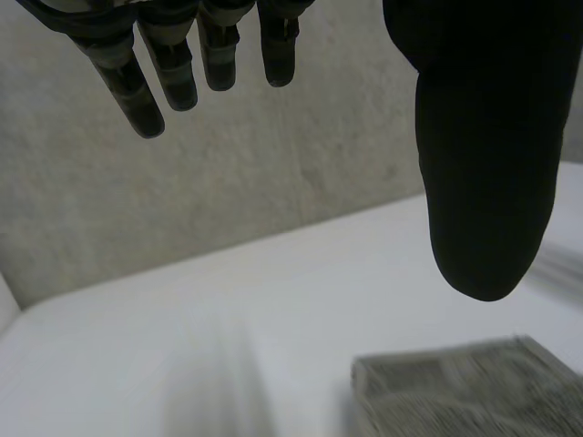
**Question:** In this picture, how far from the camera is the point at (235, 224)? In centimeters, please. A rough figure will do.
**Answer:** Roughly 72 centimeters.

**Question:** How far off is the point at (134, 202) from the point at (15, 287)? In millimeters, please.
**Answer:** Straight line: 259 millimeters.

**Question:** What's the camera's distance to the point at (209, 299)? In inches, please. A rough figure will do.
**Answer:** About 22 inches.

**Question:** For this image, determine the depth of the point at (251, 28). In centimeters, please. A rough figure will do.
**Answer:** Looks like 62 centimeters.

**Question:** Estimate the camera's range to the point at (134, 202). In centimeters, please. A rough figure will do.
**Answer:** Somewhere near 65 centimeters.

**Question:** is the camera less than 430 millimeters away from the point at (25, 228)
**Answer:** nope

